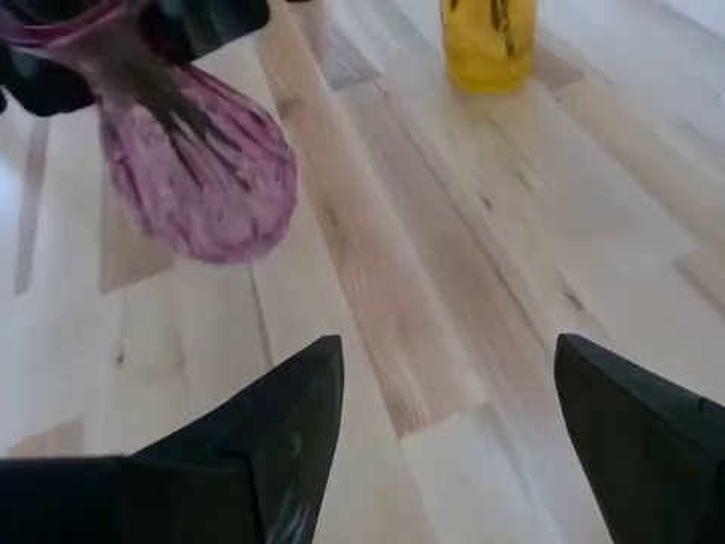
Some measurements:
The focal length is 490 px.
Operator: Distance from camera: which is greater, the point at (265, 463) or the point at (615, 216)?
A: the point at (265, 463)
B: the point at (615, 216)
Robot: B: the point at (615, 216)
Operator: how far away is the point at (124, 313) from the camera in this shot
A: 29.6 centimeters
B: 14.3 centimeters
C: 3.3 centimeters
D: 6.9 centimeters
Robot: A: 29.6 centimeters
Operator: Estimate the distance from the camera to the point at (9, 251).
A: 63.5 centimeters
B: 35.2 centimeters
Robot: B: 35.2 centimeters
Operator: Verify: the point at (470, 467) has smaller depth from the camera than the point at (334, 289).
A: No
B: Yes
Robot: B: Yes
Operator: what depth is the point at (709, 194) at
A: 17.0 centimeters
B: 56.2 centimeters
C: 37.7 centimeters
D: 25.3 centimeters
Robot: D: 25.3 centimeters
Operator: Kindly provide the distance between the point at (709, 194) and the point at (265, 463).
A: 62.9 centimeters
B: 93.1 centimeters
C: 42.5 centimeters
D: 28.8 centimeters
Robot: D: 28.8 centimeters
Operator: Distance from the point at (334, 289) to the point at (9, 251)?
A: 24.0 centimeters
B: 11.4 centimeters
C: 5.4 centimeters
D: 50.7 centimeters
Robot: A: 24.0 centimeters
